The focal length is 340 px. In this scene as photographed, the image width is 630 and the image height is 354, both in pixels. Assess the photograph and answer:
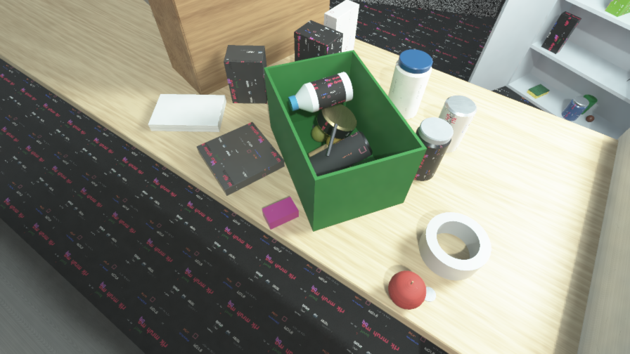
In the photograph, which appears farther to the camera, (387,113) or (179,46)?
(179,46)

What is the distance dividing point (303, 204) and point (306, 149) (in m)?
0.15

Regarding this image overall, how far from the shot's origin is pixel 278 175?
748 mm

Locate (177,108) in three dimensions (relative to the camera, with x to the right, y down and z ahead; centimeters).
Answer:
(-33.3, -16.6, 83.3)

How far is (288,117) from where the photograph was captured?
613 millimetres

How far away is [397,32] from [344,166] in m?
2.18

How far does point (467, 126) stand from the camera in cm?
72.9

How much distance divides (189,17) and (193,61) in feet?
0.33

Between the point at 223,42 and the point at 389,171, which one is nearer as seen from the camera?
the point at 389,171

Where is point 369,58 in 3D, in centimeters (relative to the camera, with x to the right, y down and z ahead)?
(16.0, -34.8, 101.1)

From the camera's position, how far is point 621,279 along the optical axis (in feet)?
1.78

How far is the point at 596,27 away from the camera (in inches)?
71.80

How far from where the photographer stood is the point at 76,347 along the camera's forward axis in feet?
2.11

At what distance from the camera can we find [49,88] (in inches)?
36.11

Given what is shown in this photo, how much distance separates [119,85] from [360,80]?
0.64 metres

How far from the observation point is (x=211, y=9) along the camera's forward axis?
758 mm
